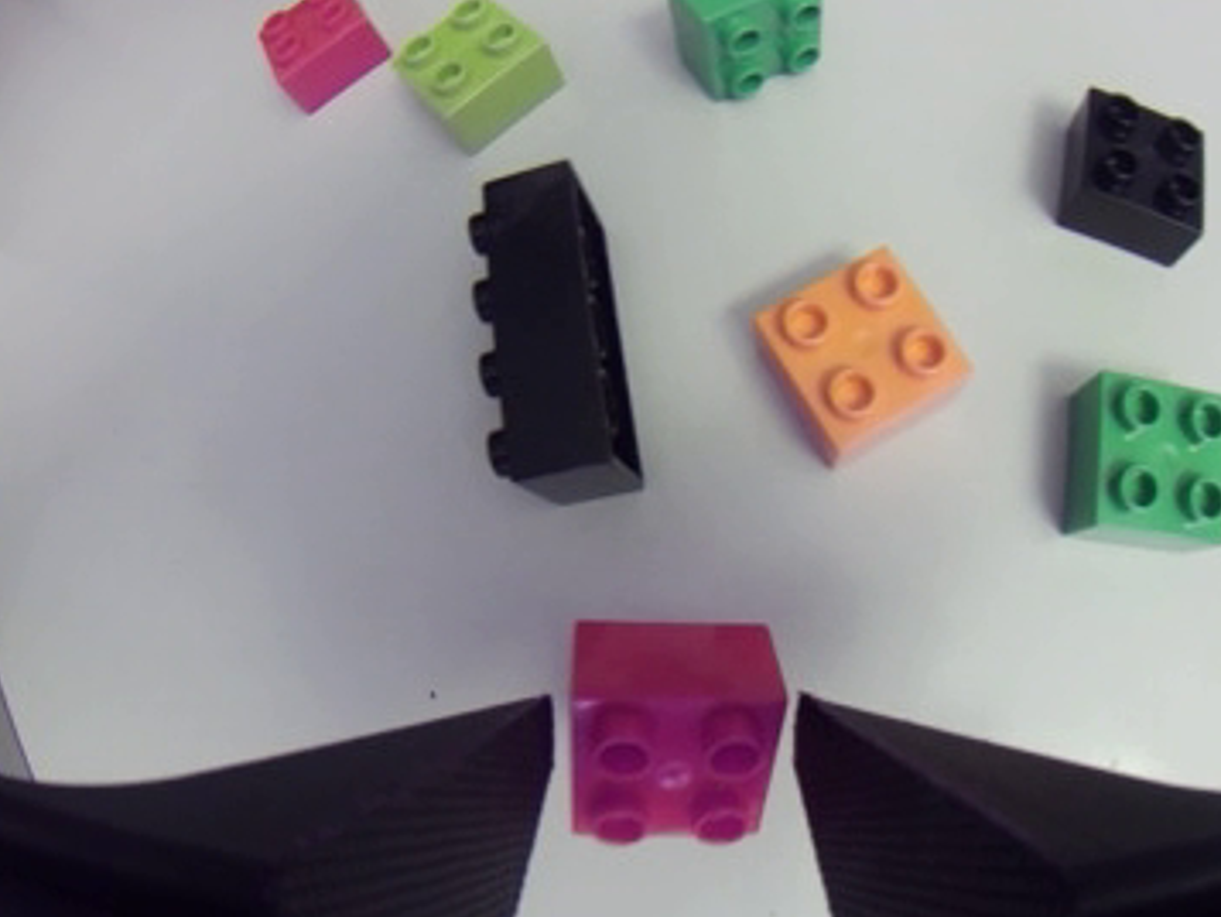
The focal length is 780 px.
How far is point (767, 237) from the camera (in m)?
0.168
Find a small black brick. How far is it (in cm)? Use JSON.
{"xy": [1126, 169], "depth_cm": 14.0}
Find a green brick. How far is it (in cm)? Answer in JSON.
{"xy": [1144, 460], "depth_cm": 13.3}
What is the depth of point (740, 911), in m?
0.150
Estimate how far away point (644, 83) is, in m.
0.178
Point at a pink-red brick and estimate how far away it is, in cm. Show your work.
Position in the image: (675, 730)
Edges: (572, 732), (778, 732)
Span in pixels = 778 - 572 = 206 px
True span: about 3.7 cm
Distance = focal length * true span / span in pixels = 780 * 3.7 / 206 = 14.0 cm
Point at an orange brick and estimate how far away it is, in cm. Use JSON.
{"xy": [860, 347], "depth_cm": 14.2}
